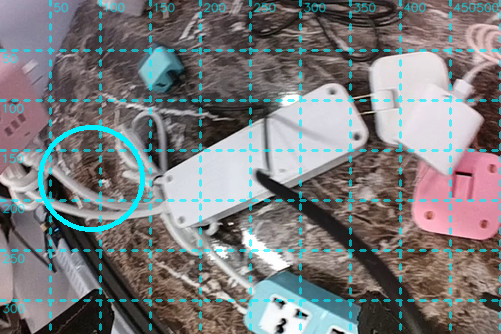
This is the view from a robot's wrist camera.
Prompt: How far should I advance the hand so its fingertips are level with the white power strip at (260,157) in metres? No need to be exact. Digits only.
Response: 0.13

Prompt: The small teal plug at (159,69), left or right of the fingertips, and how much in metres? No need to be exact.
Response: left: 0.08

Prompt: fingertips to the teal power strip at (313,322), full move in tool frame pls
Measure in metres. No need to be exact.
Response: right: 0.05, down: 0.09, forward: 0.05

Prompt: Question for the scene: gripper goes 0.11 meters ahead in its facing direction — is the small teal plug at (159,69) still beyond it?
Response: Yes

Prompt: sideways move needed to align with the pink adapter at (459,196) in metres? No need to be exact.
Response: right: 0.14

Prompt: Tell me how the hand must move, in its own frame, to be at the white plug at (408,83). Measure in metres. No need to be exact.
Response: right: 0.12, up: 0.06, forward: 0.12

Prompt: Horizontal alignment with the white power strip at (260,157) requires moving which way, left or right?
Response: right

